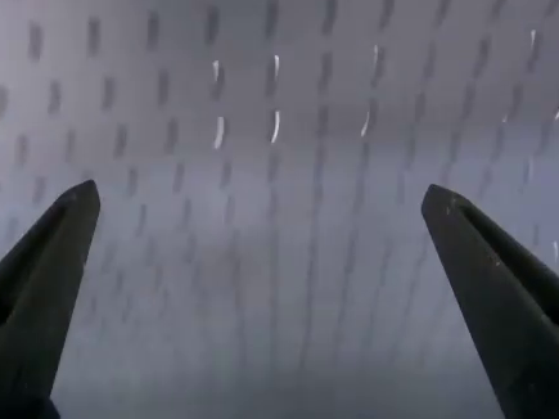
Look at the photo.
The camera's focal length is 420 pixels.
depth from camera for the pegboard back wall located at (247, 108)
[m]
About 0.235 metres.

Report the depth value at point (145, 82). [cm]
21.7 centimetres.

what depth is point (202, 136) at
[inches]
It's about 9.4 inches away.

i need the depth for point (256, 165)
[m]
Depth: 0.254 metres.

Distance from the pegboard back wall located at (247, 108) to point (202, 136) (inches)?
Roughly 1.2 inches in a straight line.

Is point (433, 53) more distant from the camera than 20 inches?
no

